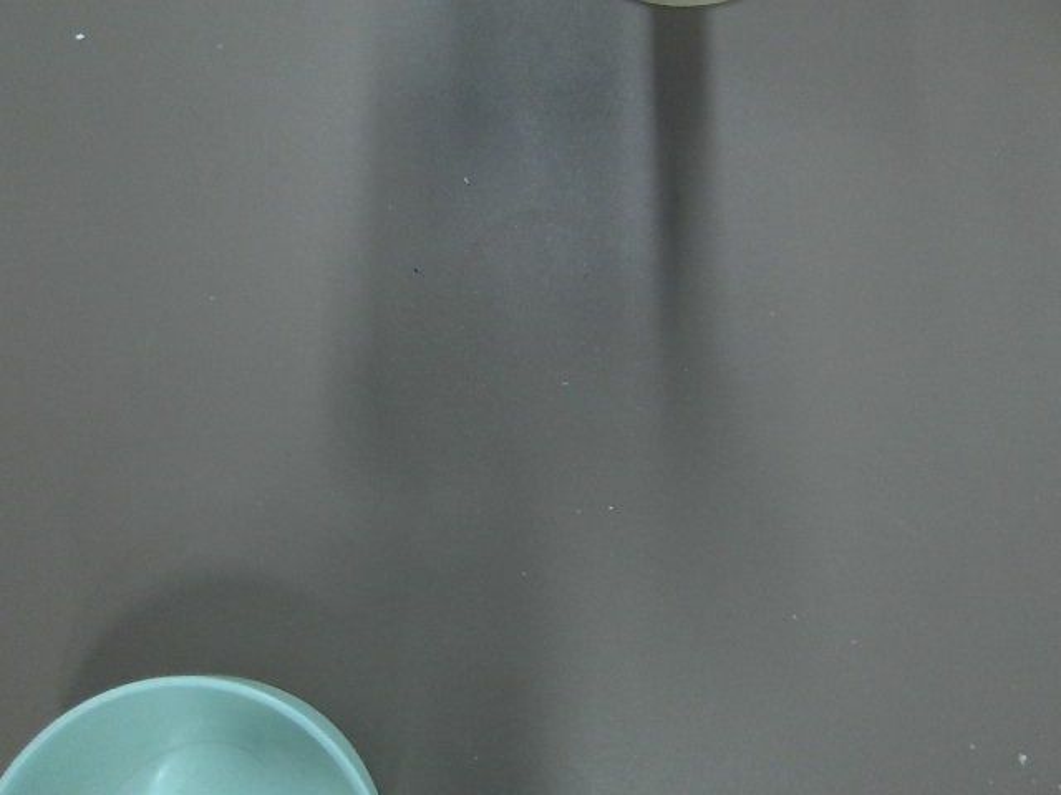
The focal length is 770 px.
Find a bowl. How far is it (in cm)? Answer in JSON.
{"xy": [219, 736], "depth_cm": 28.4}
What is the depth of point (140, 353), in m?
0.315
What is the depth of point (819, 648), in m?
0.299
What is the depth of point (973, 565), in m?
0.302
